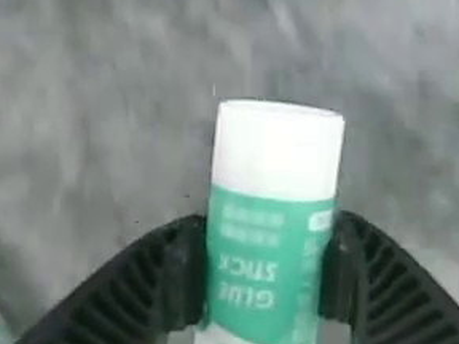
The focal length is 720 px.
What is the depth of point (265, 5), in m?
0.132
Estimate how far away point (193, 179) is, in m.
0.139
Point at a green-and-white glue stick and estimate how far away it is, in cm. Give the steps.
Position in the image: (265, 265)
Edges: (205, 300), (319, 312)
Apparent size = √((319 − 205)² + (312 − 300)²) = 115 px
Real size ≈ 1.9 cm
Distance = focal length × real size / apparent size = 720 × 1.9 / 115 = 11.9 cm
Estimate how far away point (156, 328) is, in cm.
10.2
